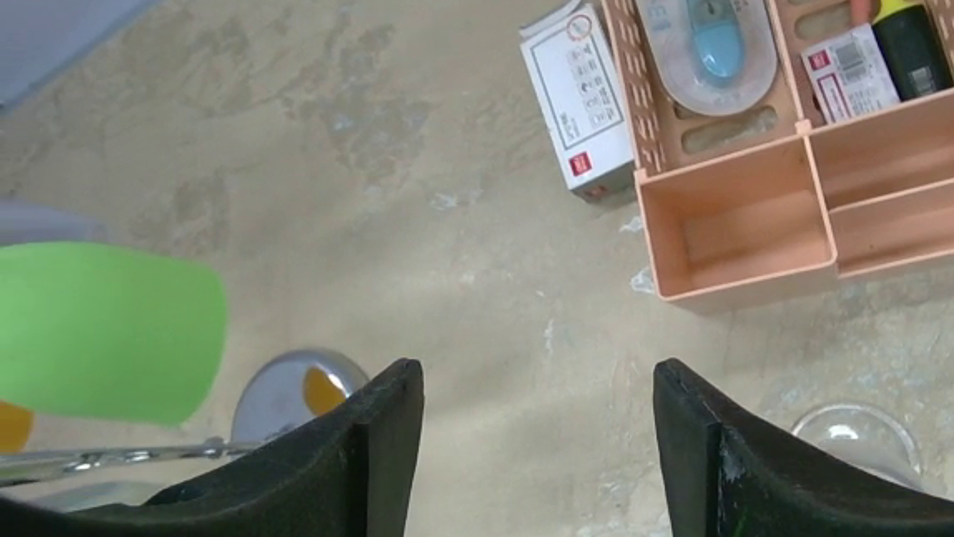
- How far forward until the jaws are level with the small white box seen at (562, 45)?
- It's 31.1 cm.
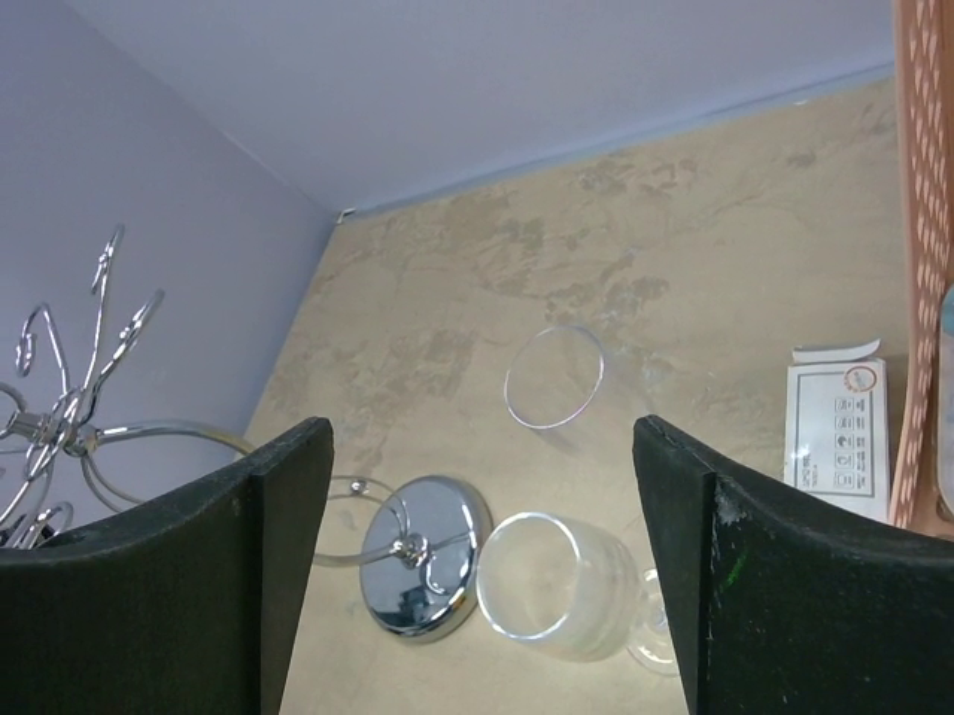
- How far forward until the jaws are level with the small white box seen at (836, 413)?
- It's 11.8 cm.
